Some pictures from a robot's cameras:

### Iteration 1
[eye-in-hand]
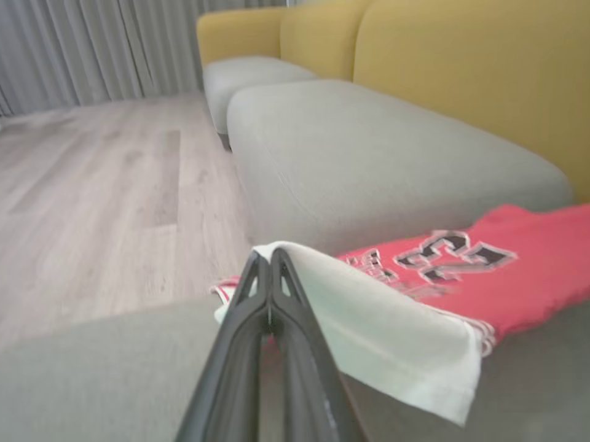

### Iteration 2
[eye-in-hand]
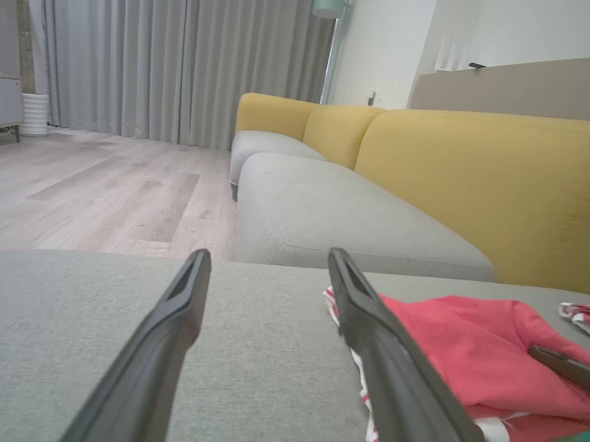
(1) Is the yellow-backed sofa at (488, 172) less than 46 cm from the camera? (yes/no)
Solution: No
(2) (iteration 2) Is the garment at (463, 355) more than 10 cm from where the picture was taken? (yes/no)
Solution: Yes
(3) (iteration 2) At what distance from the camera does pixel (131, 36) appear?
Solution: 293.5 cm
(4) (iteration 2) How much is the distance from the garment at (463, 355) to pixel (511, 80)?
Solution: 131.6 cm
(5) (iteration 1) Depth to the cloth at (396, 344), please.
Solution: 13.9 cm
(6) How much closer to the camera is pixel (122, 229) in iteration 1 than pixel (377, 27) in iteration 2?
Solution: 129.8 cm
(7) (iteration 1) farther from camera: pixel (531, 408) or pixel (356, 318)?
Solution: Pixel (531, 408)
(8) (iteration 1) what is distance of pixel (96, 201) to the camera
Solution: 119.8 cm
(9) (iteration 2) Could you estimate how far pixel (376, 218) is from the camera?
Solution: 74.3 cm
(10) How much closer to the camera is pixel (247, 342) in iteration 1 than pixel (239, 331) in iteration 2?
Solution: 19.3 cm
